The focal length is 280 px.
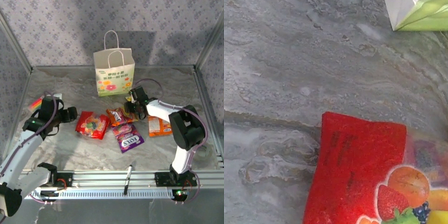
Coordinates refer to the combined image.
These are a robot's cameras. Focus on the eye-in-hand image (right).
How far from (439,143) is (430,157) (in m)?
0.02

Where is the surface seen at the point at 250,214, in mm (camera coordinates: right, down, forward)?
(-78, 92, 244)

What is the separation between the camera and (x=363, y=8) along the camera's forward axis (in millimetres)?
354

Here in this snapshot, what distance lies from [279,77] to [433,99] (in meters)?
0.18

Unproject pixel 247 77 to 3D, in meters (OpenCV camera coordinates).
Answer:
(-0.091, -0.035, 0.284)

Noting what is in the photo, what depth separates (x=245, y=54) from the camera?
0.953 ft

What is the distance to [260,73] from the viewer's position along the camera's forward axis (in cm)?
28.9

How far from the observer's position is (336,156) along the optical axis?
9.39 inches

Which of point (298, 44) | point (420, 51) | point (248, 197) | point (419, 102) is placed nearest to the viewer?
point (248, 197)

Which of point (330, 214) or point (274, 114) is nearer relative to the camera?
point (330, 214)

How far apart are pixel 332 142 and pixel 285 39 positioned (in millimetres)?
135

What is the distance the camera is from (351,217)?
0.22 metres

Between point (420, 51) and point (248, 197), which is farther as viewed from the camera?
point (420, 51)

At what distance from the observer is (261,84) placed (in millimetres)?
286

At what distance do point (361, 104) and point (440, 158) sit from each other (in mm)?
101

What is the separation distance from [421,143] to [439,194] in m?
0.05

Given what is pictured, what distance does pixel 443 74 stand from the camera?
0.36 meters

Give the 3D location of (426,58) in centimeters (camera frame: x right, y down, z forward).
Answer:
(11.0, -6.6, 35.7)

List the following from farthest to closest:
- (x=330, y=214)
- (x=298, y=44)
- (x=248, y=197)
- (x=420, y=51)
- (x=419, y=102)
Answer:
(x=420, y=51)
(x=419, y=102)
(x=298, y=44)
(x=248, y=197)
(x=330, y=214)

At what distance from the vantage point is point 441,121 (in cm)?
33.4

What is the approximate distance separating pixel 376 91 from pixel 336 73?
0.163ft

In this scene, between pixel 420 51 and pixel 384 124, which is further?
pixel 420 51

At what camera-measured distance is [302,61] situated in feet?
1.01
